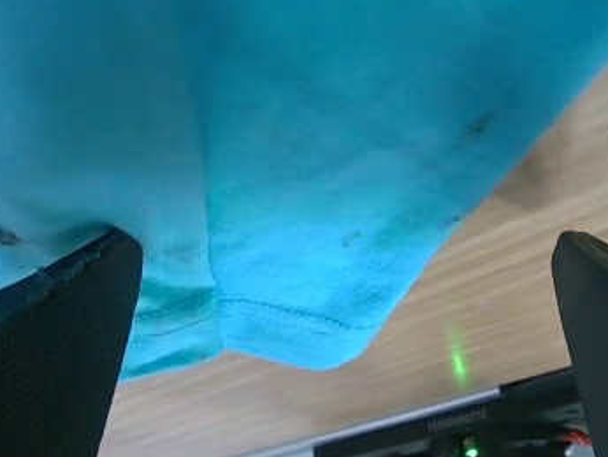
Work out whether the spot at (587, 303) or the spot at (155, 269) is the more distant one.
the spot at (155, 269)

Estimate how far from the lens the spot at (369, 269) is. [cm]
about 16.6 cm

If you measured straight from the spot at (144, 422) to the spot at (155, 269) with a ruler, what would you get, in cm?
about 17.8 cm

Assess if the spot at (197, 313) is at a larger distance from the camera than the spot at (144, 422). Yes or no?
no

Say the depth of the spot at (20, 78). [cm]
about 10.7 cm

